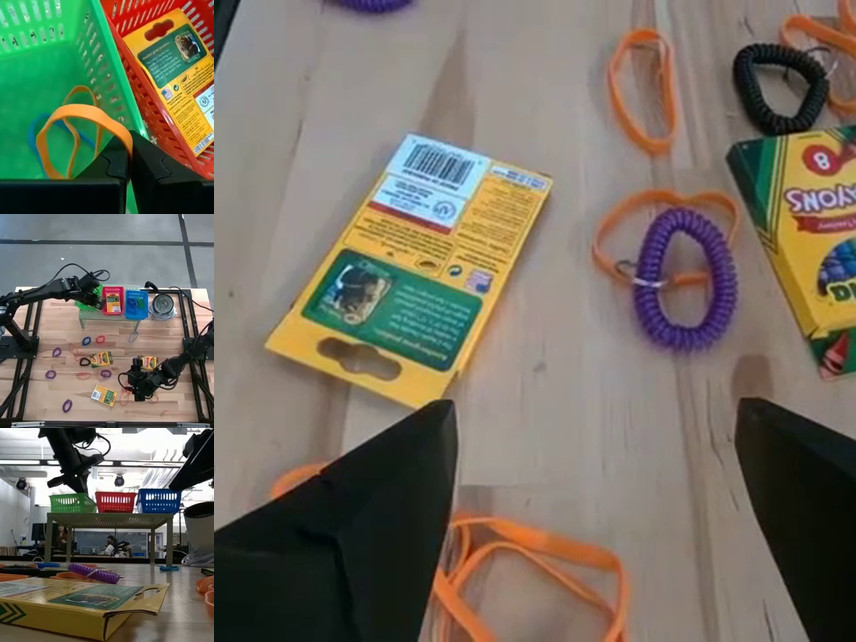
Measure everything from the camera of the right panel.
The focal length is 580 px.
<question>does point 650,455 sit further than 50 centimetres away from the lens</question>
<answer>Nope</answer>
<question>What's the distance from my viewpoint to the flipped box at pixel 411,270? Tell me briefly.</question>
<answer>The distance from the camera to the flipped box at pixel 411,270 is 23.2 centimetres.</answer>
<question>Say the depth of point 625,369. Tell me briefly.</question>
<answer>Along the camera's viewing axis, point 625,369 is 22.5 centimetres out.</answer>
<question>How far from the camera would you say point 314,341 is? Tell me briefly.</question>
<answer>The estimated depth of point 314,341 from the camera is 21.8 centimetres.</answer>
